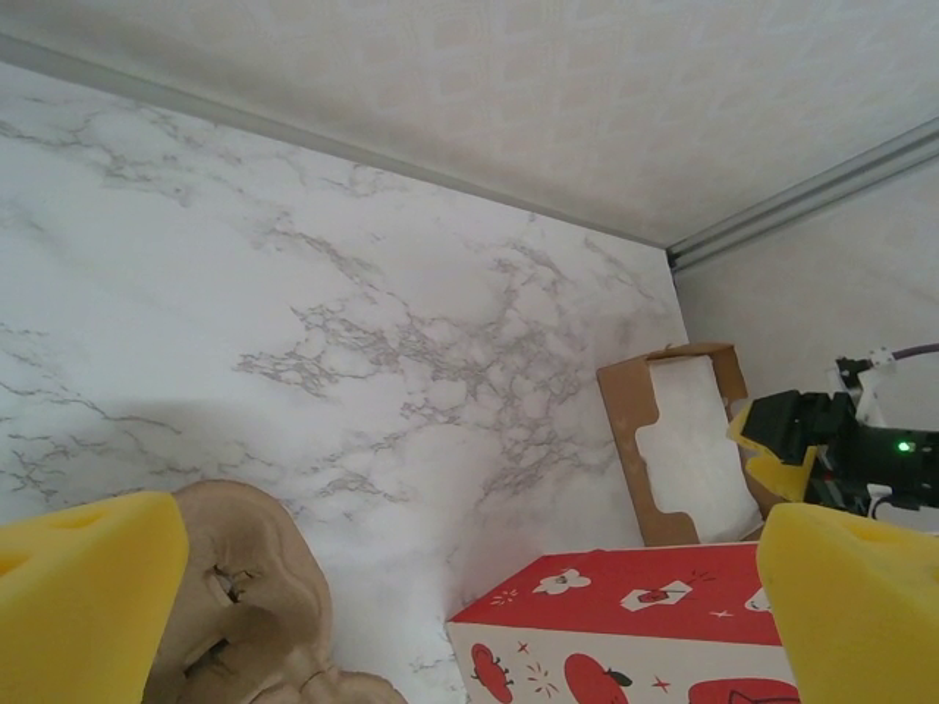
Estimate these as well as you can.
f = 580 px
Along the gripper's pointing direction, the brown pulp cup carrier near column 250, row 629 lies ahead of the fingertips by 10.7 centimeters.
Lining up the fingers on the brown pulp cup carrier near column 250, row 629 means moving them 11.1 centimeters to the left and 18.8 centimeters down.
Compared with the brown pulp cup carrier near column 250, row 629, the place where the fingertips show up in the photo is higher.
